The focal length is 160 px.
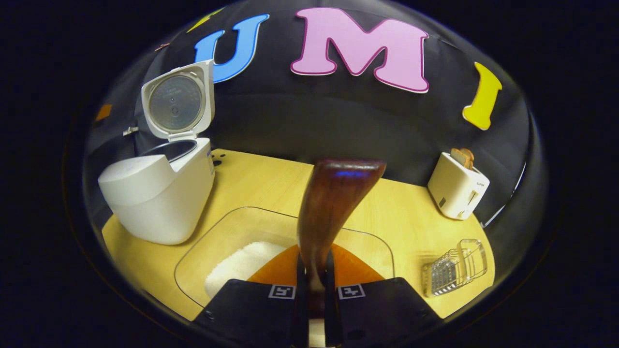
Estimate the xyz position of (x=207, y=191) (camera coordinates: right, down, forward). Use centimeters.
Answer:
(-23.1, 3.2, 28.9)

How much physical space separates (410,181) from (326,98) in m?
0.426

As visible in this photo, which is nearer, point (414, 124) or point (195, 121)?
point (195, 121)

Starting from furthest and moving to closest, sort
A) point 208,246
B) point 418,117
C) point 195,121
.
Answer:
point 418,117 > point 195,121 > point 208,246

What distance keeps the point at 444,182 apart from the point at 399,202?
0.543ft

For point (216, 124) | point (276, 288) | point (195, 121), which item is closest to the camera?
point (276, 288)

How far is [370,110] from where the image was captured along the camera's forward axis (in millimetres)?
351

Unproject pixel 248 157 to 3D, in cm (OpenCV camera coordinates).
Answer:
(-24.9, -9.7, 58.2)

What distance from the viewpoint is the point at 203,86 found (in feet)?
0.721

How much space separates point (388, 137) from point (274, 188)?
1.191 feet

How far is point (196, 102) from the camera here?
0.249 meters

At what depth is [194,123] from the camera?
294mm

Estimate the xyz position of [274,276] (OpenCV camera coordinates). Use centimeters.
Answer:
(-2.3, 7.2, 8.0)

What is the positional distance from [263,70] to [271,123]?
7.63 inches

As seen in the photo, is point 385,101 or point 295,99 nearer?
point 385,101

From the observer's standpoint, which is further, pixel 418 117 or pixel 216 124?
pixel 216 124

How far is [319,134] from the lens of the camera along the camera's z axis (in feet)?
1.459

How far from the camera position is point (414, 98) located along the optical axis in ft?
0.943

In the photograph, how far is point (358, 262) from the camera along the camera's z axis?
0.321ft

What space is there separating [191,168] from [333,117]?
1.203 ft

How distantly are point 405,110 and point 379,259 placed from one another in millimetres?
408

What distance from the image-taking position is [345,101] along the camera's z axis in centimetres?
34.9

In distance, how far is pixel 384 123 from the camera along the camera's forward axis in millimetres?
367
